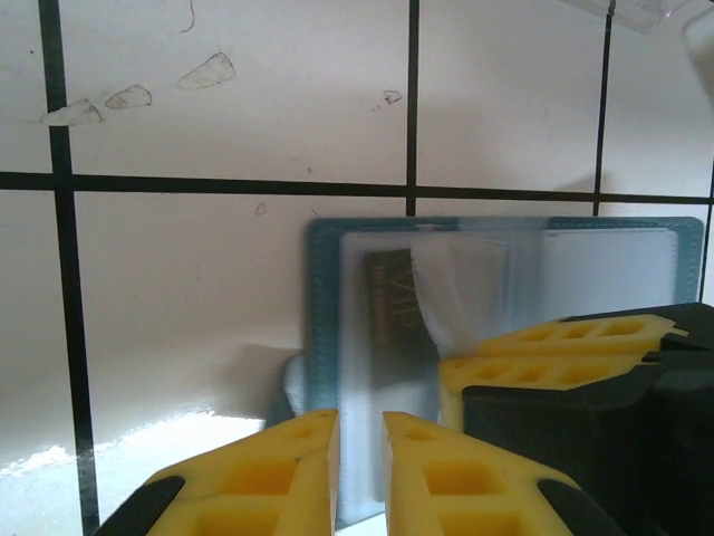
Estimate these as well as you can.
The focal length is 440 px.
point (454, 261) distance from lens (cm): 15.7
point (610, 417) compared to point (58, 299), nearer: point (610, 417)
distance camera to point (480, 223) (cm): 16.5
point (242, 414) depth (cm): 13.2
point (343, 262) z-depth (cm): 14.0
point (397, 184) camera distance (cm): 14.7
